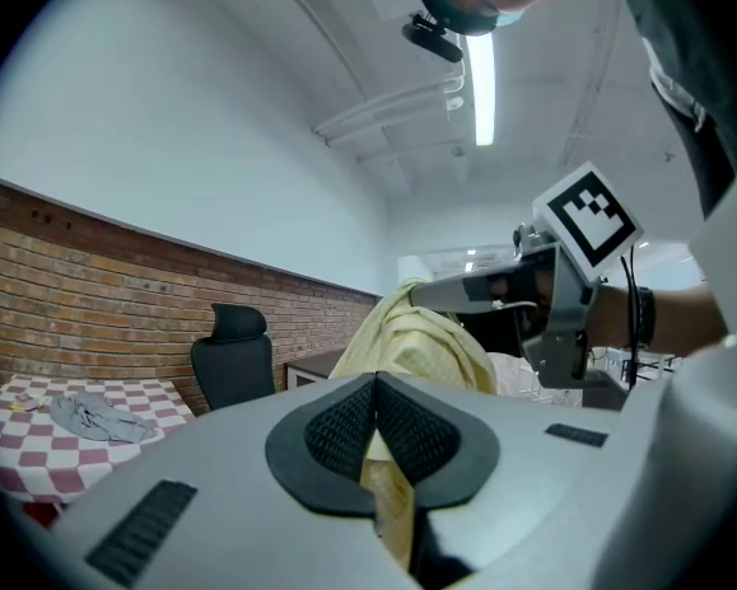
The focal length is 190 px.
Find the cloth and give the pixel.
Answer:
[396, 504]

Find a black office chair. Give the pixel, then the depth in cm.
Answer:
(237,352), 76.8 cm

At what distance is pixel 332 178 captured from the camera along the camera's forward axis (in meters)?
1.65

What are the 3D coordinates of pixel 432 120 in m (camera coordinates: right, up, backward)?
(0.661, 1.819, -1.485)

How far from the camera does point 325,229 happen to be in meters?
1.59

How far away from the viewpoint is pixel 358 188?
2114 millimetres

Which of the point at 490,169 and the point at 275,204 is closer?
the point at 275,204

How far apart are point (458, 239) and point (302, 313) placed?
2.23m

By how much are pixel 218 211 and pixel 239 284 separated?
44.2 centimetres

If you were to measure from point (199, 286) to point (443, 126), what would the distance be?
2550 millimetres

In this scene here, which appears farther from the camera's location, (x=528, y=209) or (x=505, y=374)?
(x=505, y=374)

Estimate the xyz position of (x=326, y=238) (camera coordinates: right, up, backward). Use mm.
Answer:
(-368, 492, -1608)

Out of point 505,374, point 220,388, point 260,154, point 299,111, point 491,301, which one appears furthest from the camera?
point 505,374

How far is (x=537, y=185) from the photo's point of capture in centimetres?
194.6

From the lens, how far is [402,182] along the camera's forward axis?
2552 mm

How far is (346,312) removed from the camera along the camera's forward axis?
2145mm

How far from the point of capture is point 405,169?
2.38m

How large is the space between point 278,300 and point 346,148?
1846 millimetres

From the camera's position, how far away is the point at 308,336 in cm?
159.4
